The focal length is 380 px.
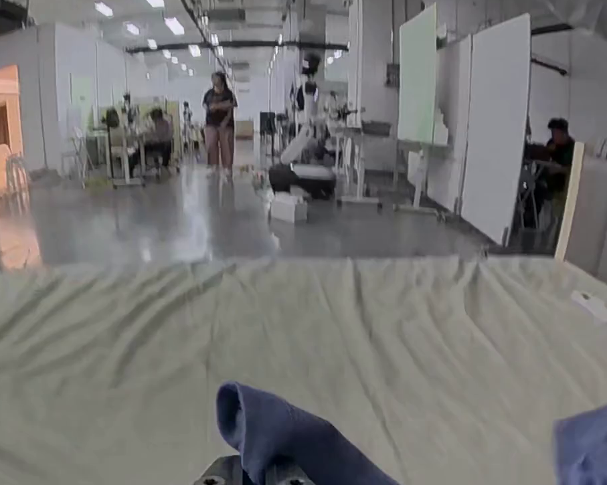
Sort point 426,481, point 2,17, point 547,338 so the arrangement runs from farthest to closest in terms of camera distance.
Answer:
point 2,17
point 547,338
point 426,481

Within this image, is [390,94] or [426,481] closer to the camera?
[426,481]

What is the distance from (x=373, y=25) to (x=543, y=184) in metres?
3.295

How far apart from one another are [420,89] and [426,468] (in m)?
4.095

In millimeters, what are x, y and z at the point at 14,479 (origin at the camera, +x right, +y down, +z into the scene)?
(-320, 259, 282)

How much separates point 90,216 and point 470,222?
150.97 inches

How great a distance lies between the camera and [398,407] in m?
0.477

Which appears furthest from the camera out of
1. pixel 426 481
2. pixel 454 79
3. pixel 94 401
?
pixel 454 79

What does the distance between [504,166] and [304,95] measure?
6.958ft

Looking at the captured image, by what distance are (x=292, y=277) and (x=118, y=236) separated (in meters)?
2.648

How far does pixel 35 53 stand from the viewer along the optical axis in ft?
16.307

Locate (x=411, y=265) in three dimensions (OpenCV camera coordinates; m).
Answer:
(0.297, 0.057, 1.026)

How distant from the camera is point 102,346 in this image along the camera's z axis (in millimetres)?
569

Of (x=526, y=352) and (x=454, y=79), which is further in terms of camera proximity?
(x=454, y=79)

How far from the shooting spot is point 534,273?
1.025m

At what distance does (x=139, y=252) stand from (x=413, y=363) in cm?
250.3

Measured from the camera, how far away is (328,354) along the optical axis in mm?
595

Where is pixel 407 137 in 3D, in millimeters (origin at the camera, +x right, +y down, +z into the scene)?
(1181, -1191, 4138)

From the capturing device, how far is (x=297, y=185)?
3970 millimetres

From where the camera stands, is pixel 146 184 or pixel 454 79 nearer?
pixel 454 79

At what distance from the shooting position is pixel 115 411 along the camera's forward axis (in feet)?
1.386

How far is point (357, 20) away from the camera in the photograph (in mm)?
5106

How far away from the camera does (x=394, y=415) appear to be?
46.2 centimetres
